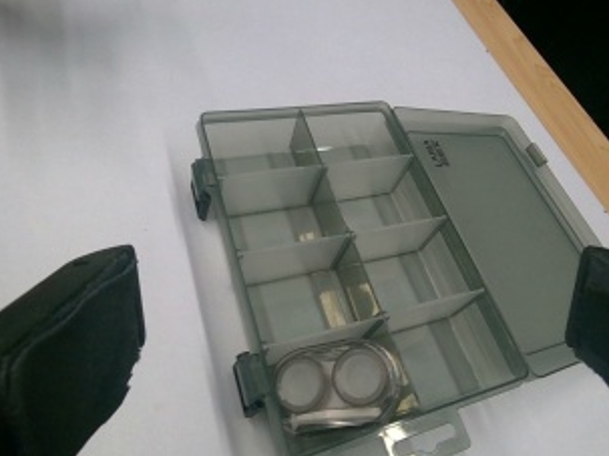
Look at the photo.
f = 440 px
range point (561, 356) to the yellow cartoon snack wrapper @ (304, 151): not visible
point (511, 29) / point (278, 81) distance: 0.328 metres
point (431, 236) depth (from camera): 0.272 metres
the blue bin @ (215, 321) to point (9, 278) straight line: not in view
the box @ (294, 256) depth value: 0.239 metres
